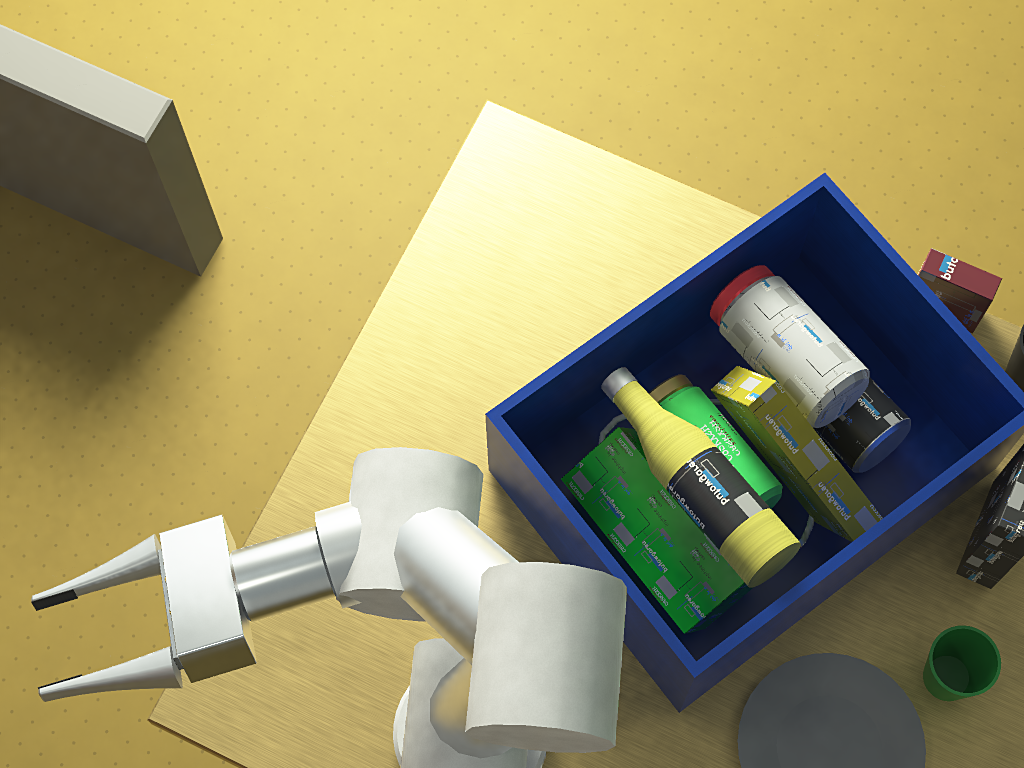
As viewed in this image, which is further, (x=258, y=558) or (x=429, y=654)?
(x=429, y=654)

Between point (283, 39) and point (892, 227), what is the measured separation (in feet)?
3.036

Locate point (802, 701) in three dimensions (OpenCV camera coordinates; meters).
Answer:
(0.273, 0.299, 1.751)

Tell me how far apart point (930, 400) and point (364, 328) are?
22.46 inches

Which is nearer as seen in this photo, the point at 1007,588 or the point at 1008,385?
the point at 1008,385

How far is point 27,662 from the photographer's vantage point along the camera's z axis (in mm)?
2420

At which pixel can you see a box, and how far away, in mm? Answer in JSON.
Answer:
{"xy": [654, 532], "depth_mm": 1726}

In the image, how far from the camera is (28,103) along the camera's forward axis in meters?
2.289

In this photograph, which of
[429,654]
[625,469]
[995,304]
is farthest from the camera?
[995,304]

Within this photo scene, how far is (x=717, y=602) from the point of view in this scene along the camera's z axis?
170.1 centimetres

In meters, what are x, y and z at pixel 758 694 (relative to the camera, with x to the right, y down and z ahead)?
(0.231, 0.291, 1.741)

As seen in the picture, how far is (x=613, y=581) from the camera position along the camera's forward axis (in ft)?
4.470

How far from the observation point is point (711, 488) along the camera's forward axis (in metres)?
1.642

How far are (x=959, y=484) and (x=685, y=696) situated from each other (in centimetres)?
32.4

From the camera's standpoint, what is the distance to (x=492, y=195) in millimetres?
1938

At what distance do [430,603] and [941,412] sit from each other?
64.6 cm

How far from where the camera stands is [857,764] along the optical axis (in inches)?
68.12

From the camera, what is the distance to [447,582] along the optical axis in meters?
1.423
